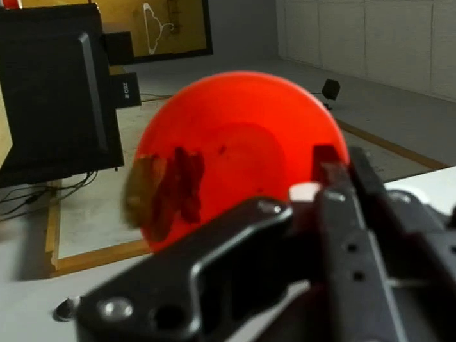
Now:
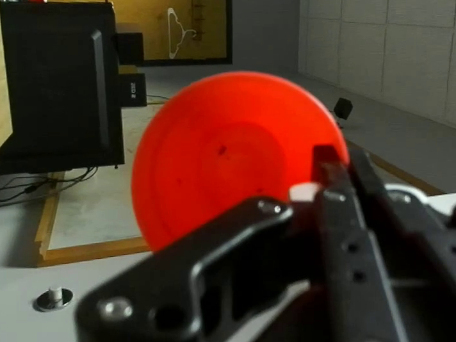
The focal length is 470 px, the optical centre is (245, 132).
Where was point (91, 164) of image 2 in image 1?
[91, 168]
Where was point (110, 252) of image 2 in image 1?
[121, 255]
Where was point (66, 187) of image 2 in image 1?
[67, 195]
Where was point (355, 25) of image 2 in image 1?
[333, 5]
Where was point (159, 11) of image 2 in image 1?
[134, 8]
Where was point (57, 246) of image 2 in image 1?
[68, 255]
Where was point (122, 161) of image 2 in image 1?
[121, 163]
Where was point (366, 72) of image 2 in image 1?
[348, 51]
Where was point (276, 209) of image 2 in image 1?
on the gripper
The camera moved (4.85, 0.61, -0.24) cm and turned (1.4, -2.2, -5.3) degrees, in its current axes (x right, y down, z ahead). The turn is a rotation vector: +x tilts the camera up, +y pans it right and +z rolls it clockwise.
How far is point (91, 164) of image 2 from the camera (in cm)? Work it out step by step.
Same point in image 1: (91, 168)
Lens distortion: small
Without the rotation = (91, 168) rotated by (-1.4, 2.2, 5.3) degrees = (107, 166)
Disparity in x = 107 − 91 = 16 px
Pixels from centre = 107 − 245 = -138 px
Depth = (focal length × move right − pixels from centre × move ahead) / disparity = (470 × 4.85 − (-138) × (-0.24)) / 16 = (2279.5 − 33.12) / 16 = 2246.38 / 16 = 140.4 cm
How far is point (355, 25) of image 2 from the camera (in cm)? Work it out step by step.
Same point in image 1: (333, 5)
Lens distortion: small
Without the rotation = (333, 5) rotated by (-1.4, 2.2, 5.3) degrees = (362, 26)
Disparity in x = 362 − 355 = 7 px, too small to triangulate
Estimated depth ≈ 306.6 cm
